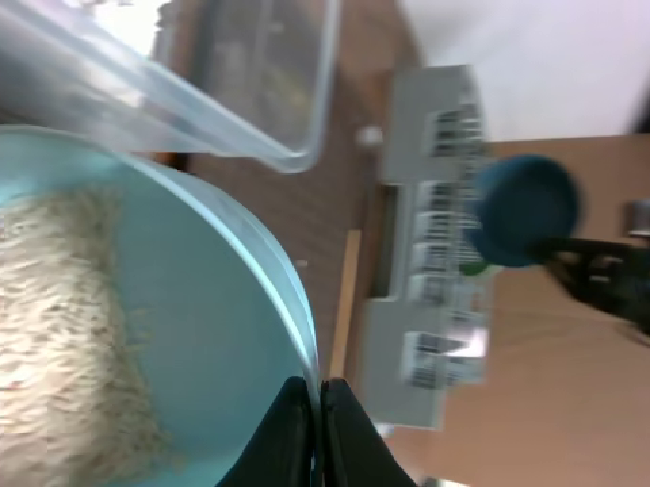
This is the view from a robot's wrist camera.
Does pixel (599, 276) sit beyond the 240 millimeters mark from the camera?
Yes
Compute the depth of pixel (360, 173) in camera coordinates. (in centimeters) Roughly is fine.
54 centimeters
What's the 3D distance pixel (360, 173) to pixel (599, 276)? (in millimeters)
274 millimeters
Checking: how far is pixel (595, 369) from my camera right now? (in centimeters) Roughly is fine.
90 centimeters
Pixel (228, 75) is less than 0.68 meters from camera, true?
Yes
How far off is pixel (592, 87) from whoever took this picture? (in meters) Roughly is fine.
0.84 meters
